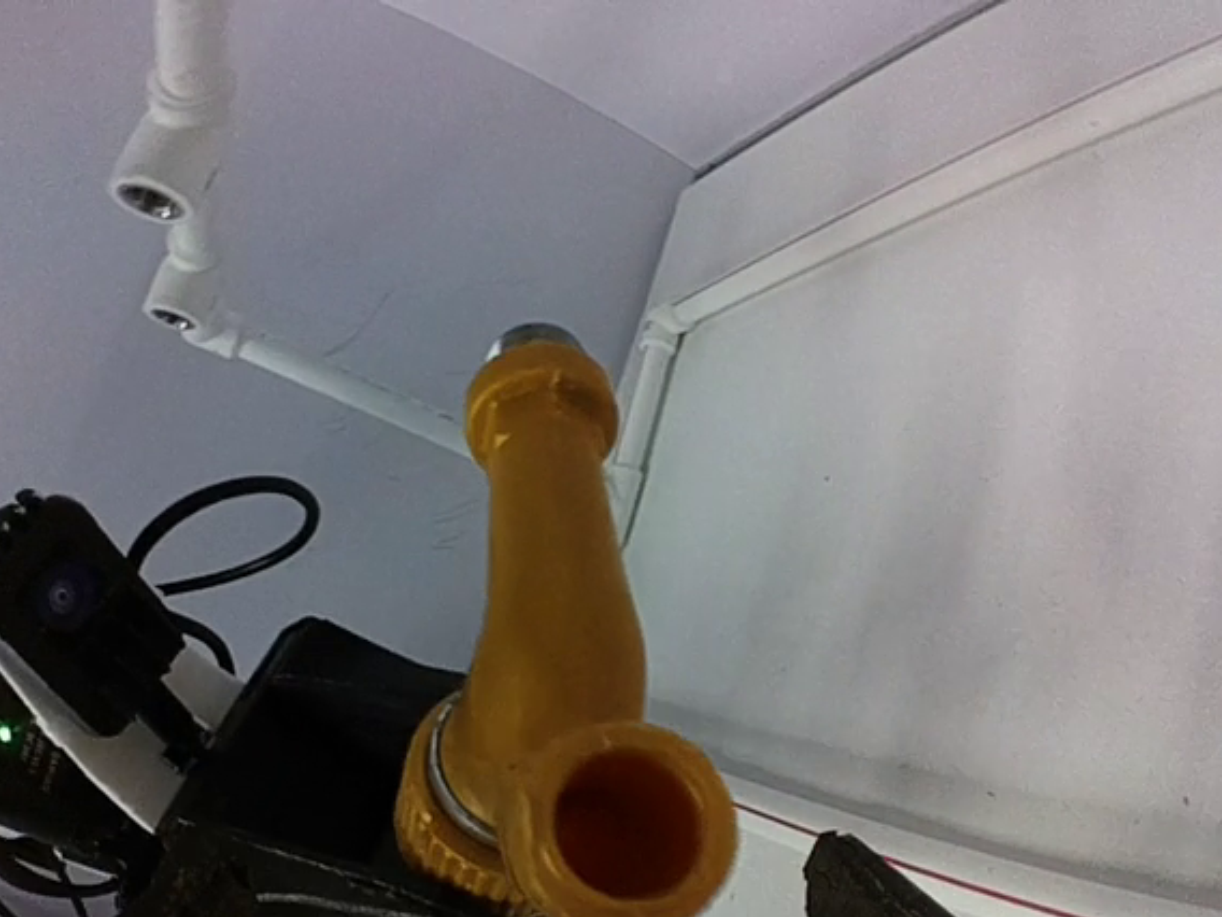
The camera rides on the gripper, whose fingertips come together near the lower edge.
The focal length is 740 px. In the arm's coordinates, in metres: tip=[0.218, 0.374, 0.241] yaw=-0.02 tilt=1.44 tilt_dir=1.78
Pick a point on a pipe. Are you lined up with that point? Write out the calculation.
Pipe: pixel (551, 694)
Going straight down, the gripper lands at: (1136, 913)
Error right in the picture ≈ 0.016 m (measured in the arm's xy plane; from this camera angle, the point appears left of the landing spot)
Error up in the picture ≈ 0.022 m
Picture right, in the arm's axes = (cos(yaw), sin(yaw)) = (cos(-0.02), sin(-0.02)) = (1.000, -0.020)
Picture up, in the arm's axes = (-sin(yaw), cos(yaw)) = (0.020, 1.000)
Move = error right × picture right + error up × picture up = 0.016 × (1.000, -0.020) + 0.022 × (0.020, 1.000) = (0.016, 0.022) m
New position = tip + move = (0.218, 0.374) + (0.016, 0.022) = (0.234, 0.396) m
Distance to move = √(0.016² + 0.022²) = 0.027 m
Lined up (within 0.02 m)? 0.027 ≥ 0.02, so no
